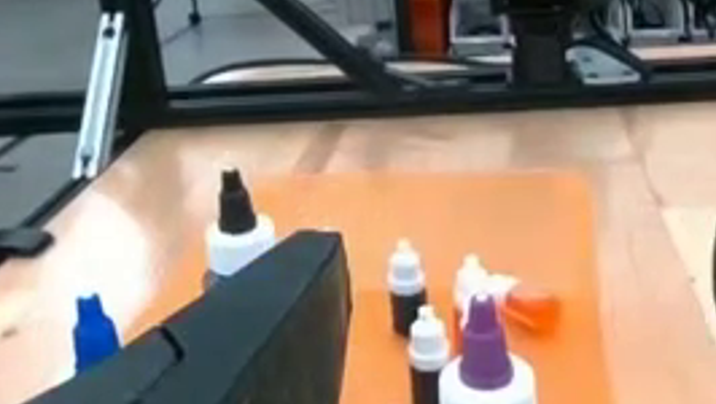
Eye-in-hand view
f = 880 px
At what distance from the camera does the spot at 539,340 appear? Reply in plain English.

In this image, the depth of the spot at 539,340 is roughly 42.9 cm.

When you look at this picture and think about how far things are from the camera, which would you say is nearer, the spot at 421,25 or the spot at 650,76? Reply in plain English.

Between the spot at 421,25 and the spot at 650,76, the lens is nearest to the spot at 650,76.

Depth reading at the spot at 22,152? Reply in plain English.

Relative to the camera, the spot at 22,152 sits at a depth of 343.4 cm.

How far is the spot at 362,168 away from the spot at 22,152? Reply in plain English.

The spot at 22,152 lies at a distance from the spot at 362,168 of about 304.4 cm.

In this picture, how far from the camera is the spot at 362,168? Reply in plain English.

The camera is separated from the spot at 362,168 by 66.6 cm.

